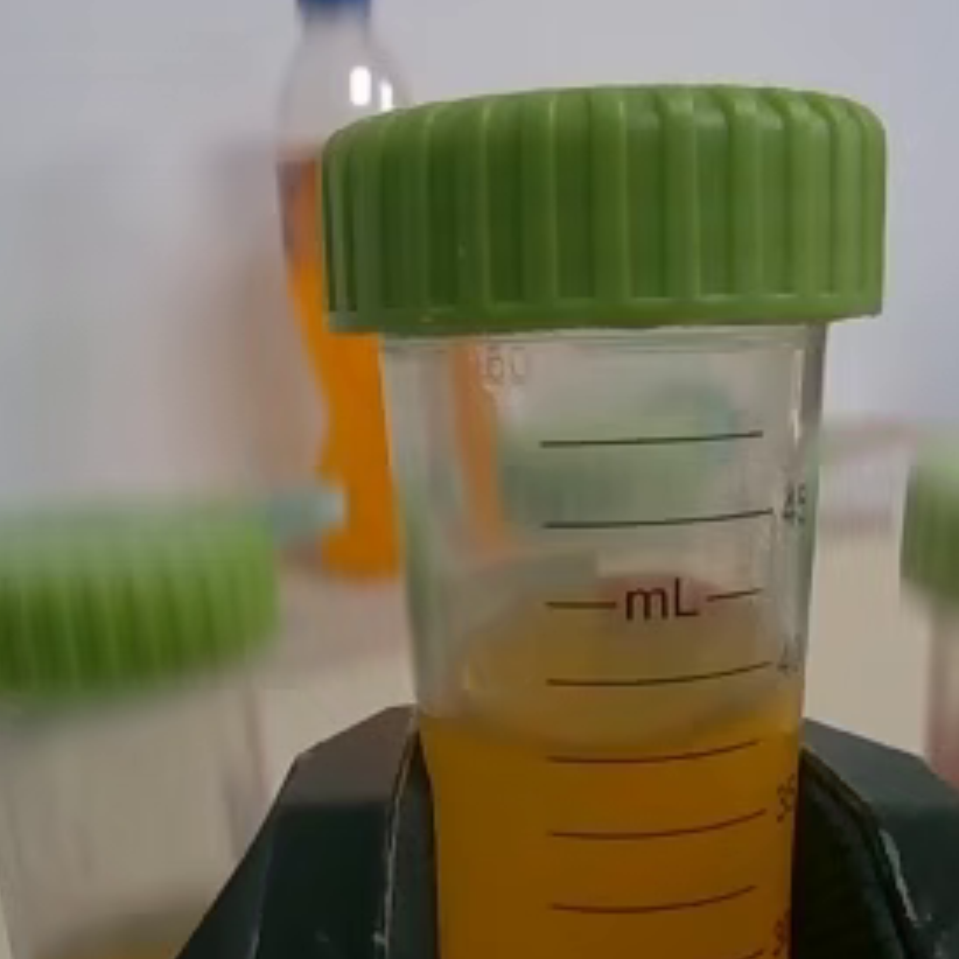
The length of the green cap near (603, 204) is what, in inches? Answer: About 1.3 inches
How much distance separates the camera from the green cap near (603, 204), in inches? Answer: About 2.9 inches
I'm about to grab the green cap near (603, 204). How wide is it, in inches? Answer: About 0.5 inches
